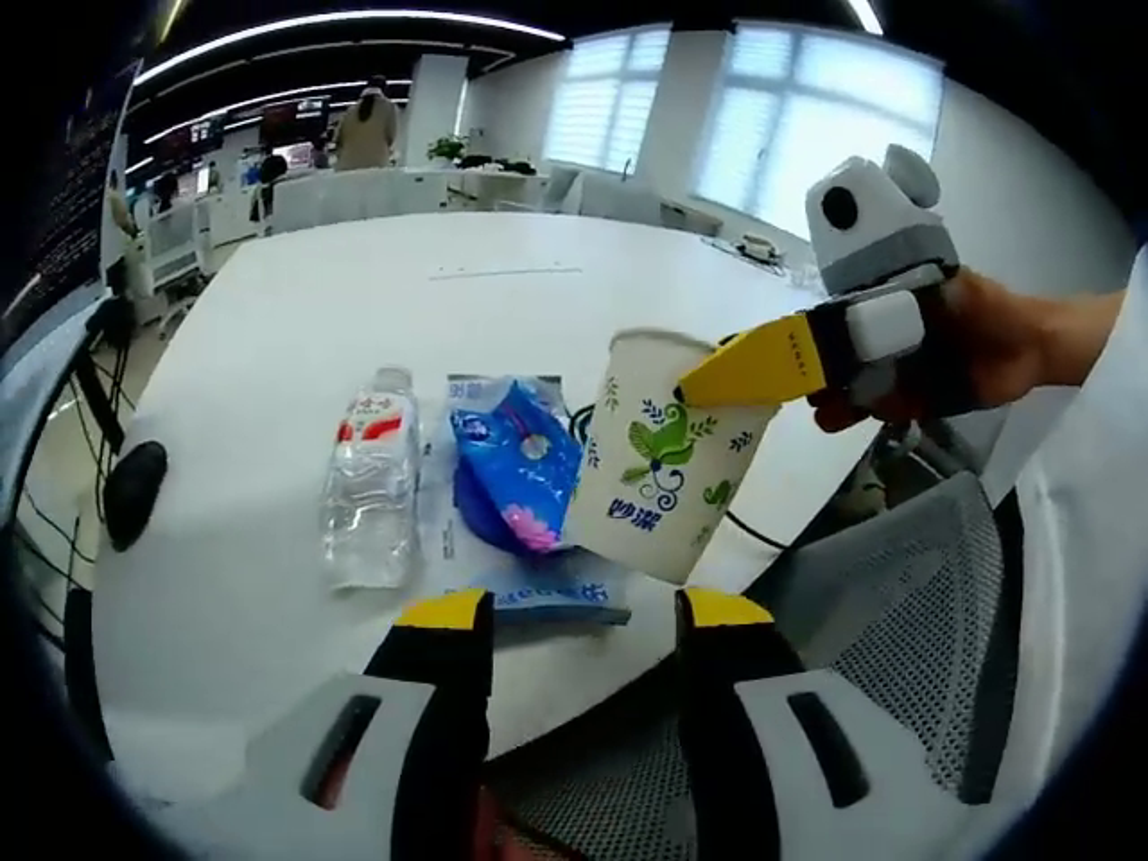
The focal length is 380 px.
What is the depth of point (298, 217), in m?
0.735
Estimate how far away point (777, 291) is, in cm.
101.0
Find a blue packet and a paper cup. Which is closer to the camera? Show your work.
Blue packet: pixel (521, 452), depth ≈ 24.5 cm
Paper cup: pixel (664, 467), depth ≈ 12.6 cm
Depths: 12.6 < 24.5
Answer: paper cup
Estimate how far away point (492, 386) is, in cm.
30.1
